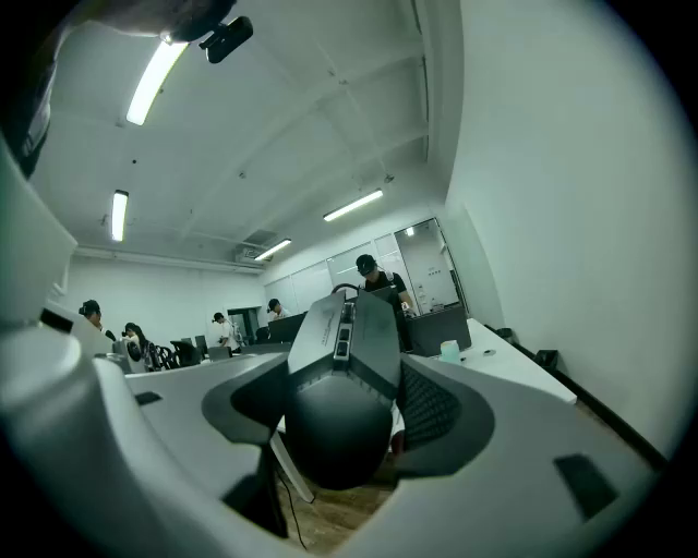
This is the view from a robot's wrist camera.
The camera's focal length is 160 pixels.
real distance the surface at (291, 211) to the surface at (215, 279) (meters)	2.80
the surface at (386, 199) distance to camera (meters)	3.28
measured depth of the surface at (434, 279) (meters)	3.04
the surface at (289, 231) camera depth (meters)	4.35
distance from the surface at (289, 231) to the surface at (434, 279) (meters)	3.82
